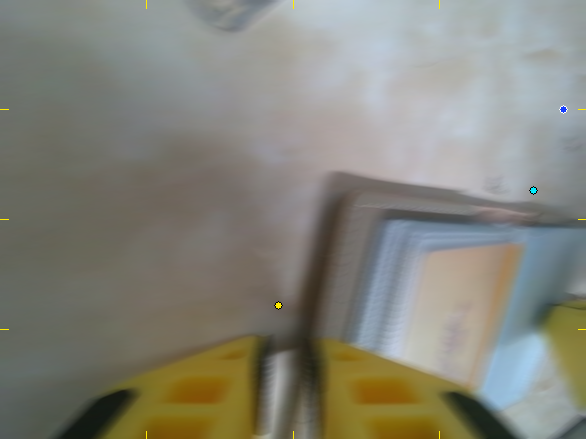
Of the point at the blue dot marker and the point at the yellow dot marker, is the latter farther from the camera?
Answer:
No.
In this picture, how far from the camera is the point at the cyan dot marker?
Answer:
148 mm.
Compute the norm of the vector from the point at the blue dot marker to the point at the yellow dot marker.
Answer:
139 mm.
